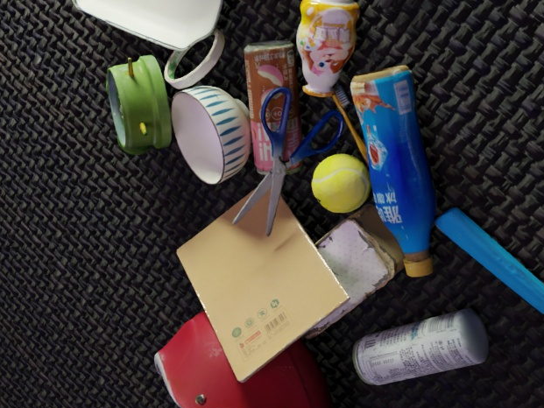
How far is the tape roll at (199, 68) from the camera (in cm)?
94.7
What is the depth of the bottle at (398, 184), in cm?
83.6
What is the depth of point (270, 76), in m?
0.882
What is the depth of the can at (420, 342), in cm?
88.4
